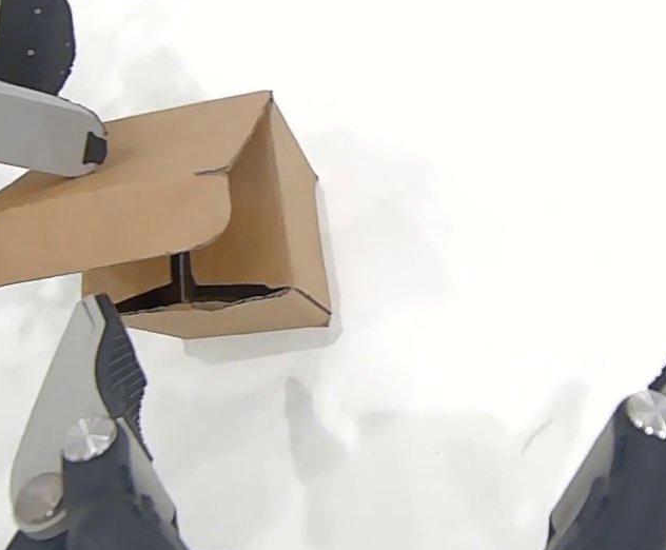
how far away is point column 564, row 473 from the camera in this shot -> 22.6cm
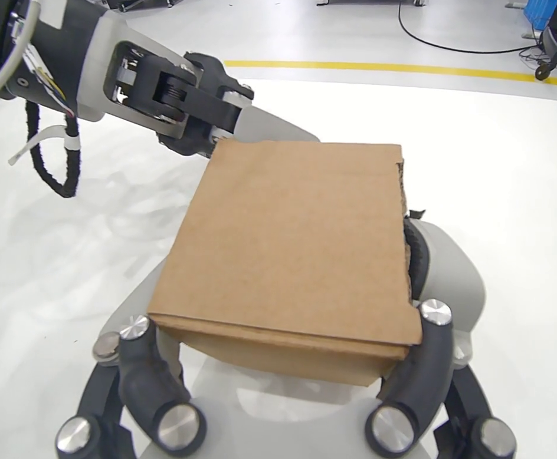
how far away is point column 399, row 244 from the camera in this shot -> 8.8cm
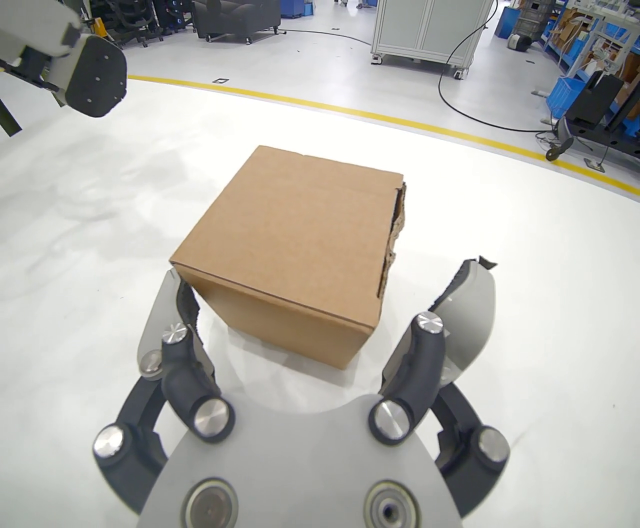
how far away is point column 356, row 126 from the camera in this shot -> 30.1cm
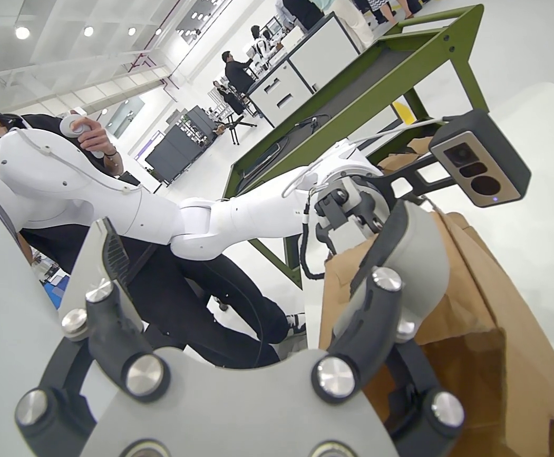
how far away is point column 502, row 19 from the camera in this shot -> 168.3cm
